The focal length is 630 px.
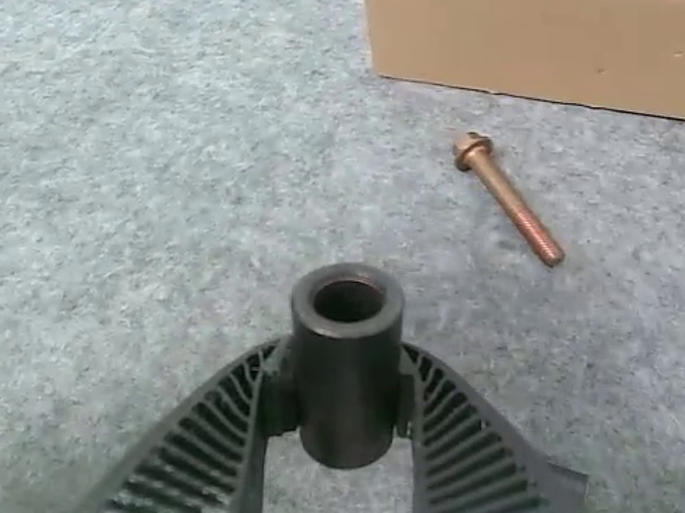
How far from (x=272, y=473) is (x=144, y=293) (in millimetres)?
103

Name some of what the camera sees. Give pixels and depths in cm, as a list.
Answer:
- sleeve (345, 364): 10.7 cm
- box (572, 35): 28.2 cm
- loose bolt (508, 197): 27.8 cm

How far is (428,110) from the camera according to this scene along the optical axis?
32.7 cm

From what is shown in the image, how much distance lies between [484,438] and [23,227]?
0.286 m

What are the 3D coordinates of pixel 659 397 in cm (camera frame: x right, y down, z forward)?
(11.9, 5.3, 23.0)

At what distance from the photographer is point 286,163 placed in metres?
0.319

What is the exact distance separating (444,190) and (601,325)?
0.095 m

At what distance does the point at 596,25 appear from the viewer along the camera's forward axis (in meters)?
0.274

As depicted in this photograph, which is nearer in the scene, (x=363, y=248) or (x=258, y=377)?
(x=258, y=377)

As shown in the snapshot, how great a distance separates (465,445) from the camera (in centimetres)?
9.6

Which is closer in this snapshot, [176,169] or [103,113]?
[176,169]

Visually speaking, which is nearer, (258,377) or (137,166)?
(258,377)

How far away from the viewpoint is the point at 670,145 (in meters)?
0.294

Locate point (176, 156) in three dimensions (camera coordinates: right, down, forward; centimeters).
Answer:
(-8.5, -5.2, 33.2)

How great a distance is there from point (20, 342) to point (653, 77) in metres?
0.308

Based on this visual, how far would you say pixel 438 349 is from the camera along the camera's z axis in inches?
9.98

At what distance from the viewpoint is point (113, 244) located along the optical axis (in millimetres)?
305

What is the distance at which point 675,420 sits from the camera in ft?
0.739
